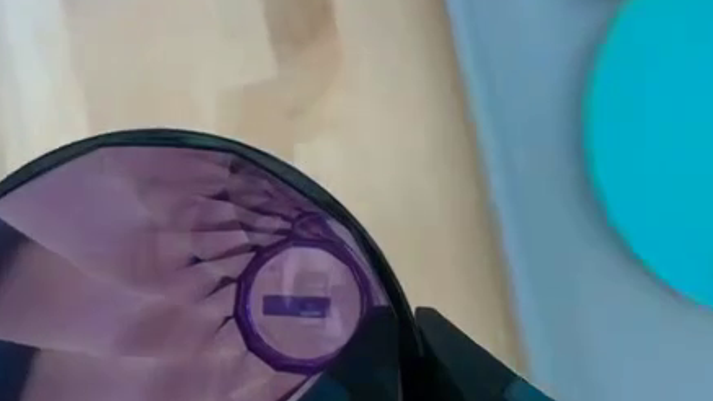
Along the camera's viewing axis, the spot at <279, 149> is 38.0 cm out.
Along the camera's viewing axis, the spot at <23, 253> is 10.9 cm out.
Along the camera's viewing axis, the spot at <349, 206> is 37.3 cm out.
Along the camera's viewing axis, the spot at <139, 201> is 11.8 cm out.
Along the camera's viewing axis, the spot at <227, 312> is 13.9 cm out.
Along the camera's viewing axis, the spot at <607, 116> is 34.5 cm out.
